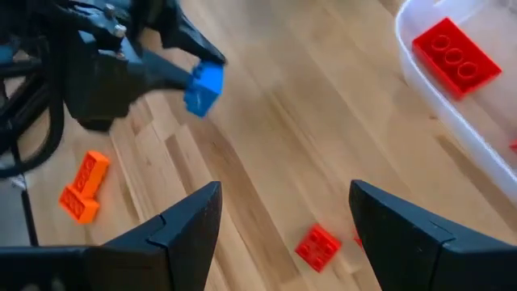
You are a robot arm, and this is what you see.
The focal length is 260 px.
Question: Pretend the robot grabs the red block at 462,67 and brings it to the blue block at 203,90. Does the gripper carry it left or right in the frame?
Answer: left

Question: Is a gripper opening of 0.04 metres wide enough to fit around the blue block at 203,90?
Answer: Yes.

